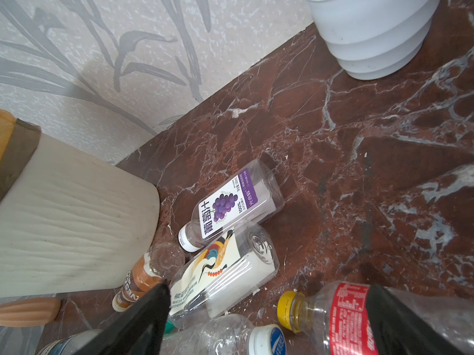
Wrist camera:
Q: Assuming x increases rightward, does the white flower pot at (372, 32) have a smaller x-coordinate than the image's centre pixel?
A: No.
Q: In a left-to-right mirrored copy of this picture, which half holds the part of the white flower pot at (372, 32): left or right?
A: Left.
